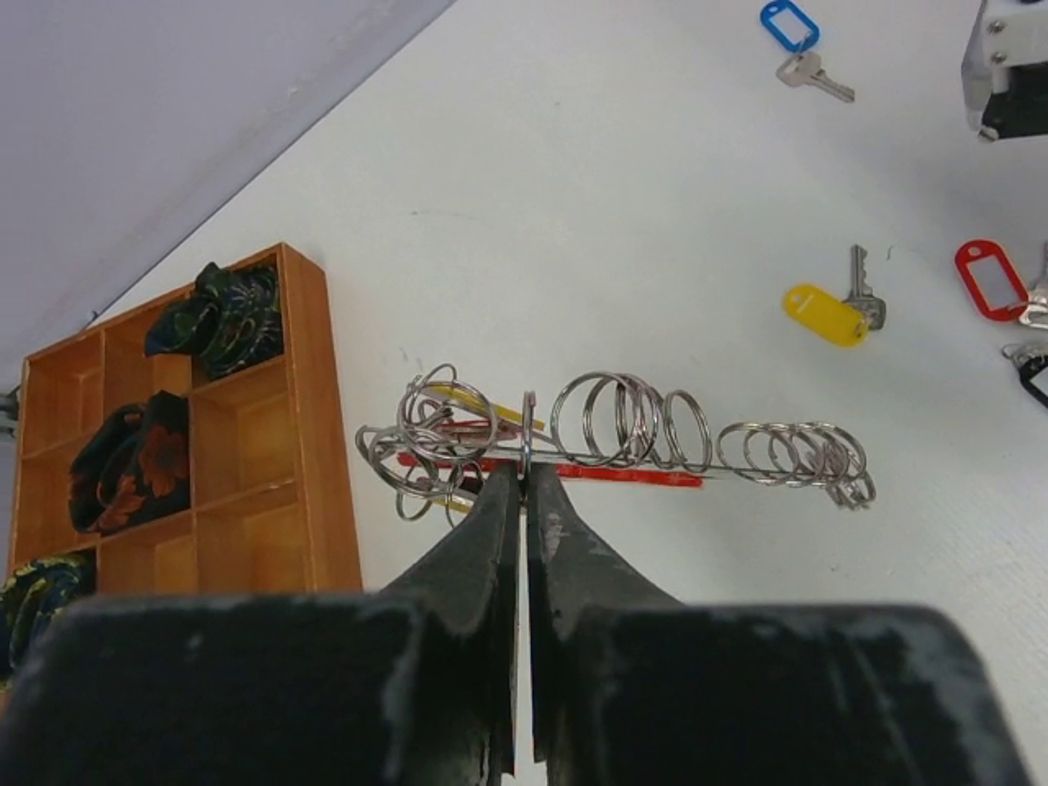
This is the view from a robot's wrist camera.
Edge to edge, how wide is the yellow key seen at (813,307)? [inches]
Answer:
0.9 inches
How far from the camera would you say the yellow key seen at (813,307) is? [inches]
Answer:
14.1 inches
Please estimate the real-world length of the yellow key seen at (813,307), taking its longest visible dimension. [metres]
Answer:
0.049 metres
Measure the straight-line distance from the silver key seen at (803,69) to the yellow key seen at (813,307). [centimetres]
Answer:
16.3 centimetres
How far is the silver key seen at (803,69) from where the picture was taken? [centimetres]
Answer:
40.2 centimetres
